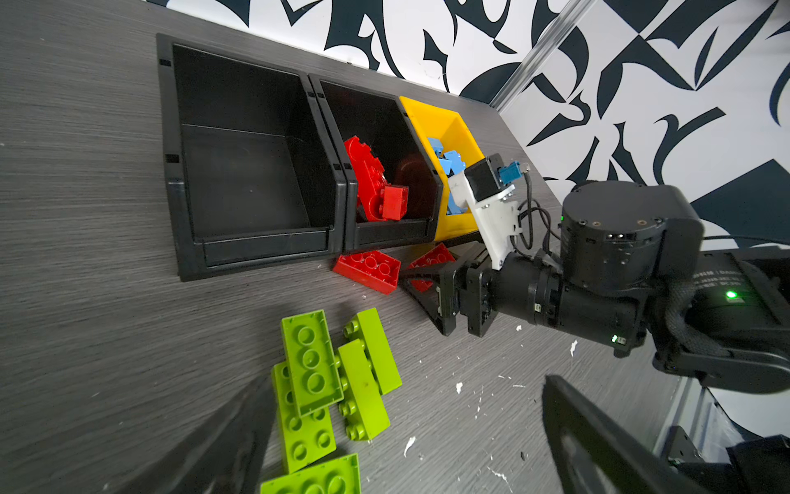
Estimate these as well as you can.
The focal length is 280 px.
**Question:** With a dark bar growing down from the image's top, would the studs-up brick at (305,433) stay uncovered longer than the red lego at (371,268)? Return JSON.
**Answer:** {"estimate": "yes"}

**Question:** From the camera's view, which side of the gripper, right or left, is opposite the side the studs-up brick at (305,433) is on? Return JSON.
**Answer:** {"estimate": "right"}

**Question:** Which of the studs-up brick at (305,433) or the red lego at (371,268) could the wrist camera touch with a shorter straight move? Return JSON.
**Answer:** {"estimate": "the studs-up brick"}

